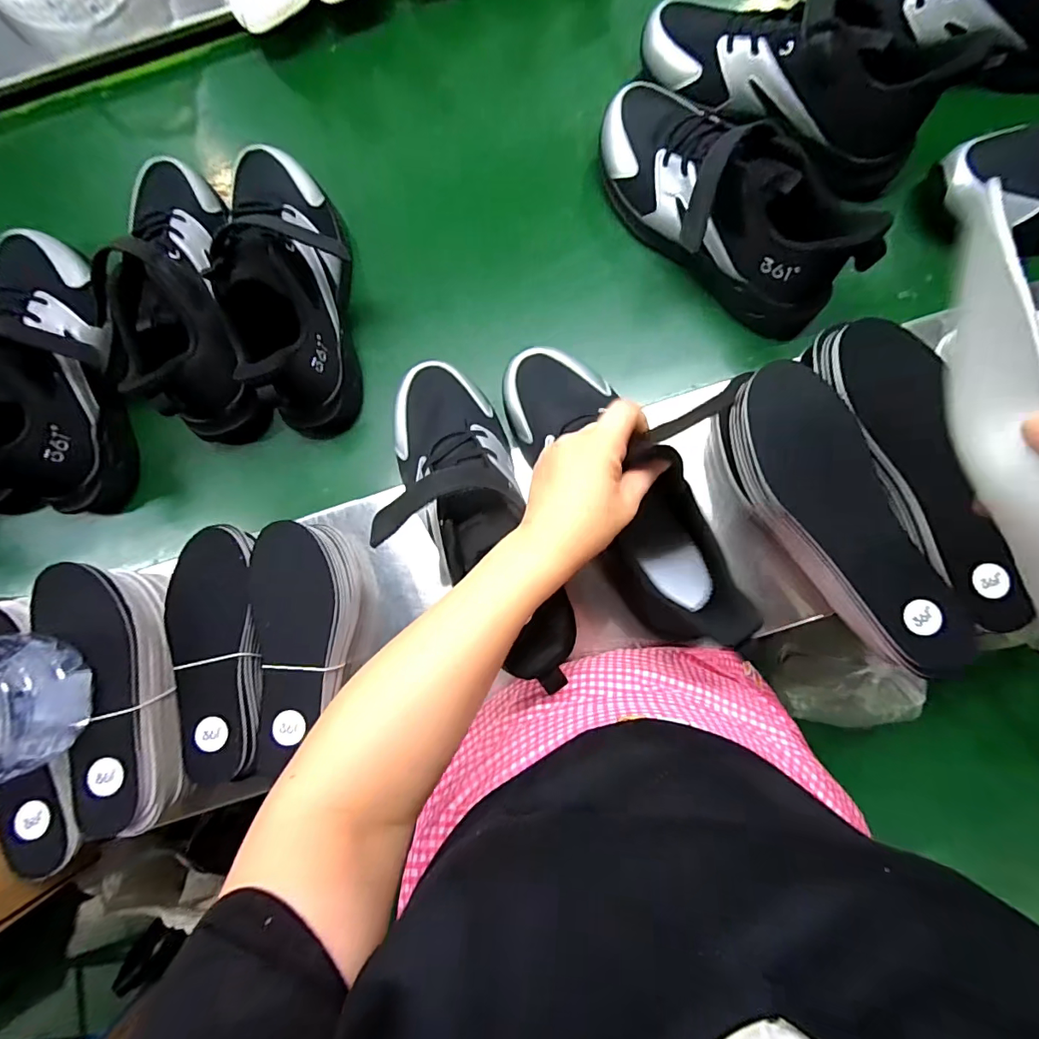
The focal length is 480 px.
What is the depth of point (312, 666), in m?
0.402
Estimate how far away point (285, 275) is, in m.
0.425
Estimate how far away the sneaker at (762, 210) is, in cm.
44.6
